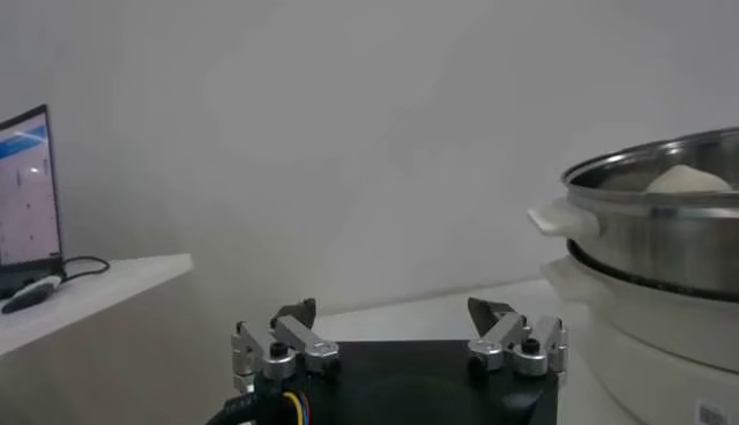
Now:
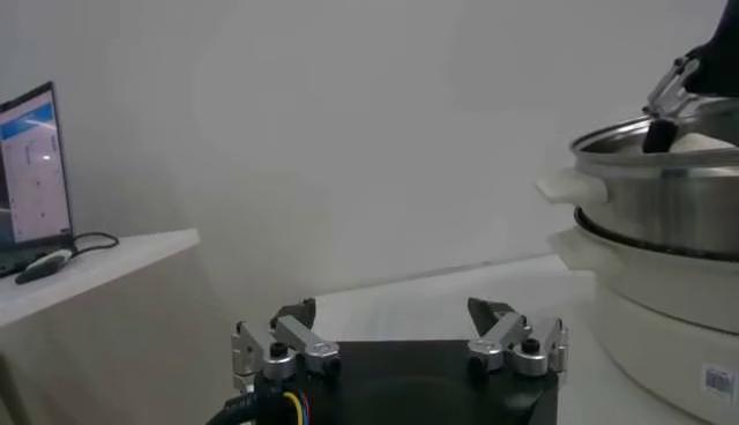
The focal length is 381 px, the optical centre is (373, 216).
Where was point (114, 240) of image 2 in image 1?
[105, 264]
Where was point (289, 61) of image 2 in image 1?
[284, 86]
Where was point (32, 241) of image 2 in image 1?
[19, 265]
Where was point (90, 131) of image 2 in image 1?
[83, 151]
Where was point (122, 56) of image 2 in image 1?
[118, 78]
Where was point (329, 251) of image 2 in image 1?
[323, 273]
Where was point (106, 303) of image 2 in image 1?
[94, 325]
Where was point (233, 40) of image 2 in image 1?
[229, 65]
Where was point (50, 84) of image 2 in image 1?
[44, 107]
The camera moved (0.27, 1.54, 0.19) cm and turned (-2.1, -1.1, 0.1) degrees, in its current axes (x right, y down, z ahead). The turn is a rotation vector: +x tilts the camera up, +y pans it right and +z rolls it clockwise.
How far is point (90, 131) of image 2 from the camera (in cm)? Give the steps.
Match in image 1: (83, 151)
Lens distortion: small
With the camera's turn undone = (83, 151) rotated by (2.1, 1.1, -0.1) degrees = (92, 138)
Disparity in y = 138 − 131 = 7 px, too small to triangulate
Estimated depth ≈ 73.4 cm
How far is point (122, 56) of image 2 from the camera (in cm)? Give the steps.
Match in image 1: (118, 78)
Lens distortion: small
With the camera's turn undone = (118, 78) rotated by (2.1, 1.1, -0.1) degrees = (125, 64)
Disparity in y = 64 − 56 = 8 px, too small to triangulate
Estimated depth ≈ 68.5 cm
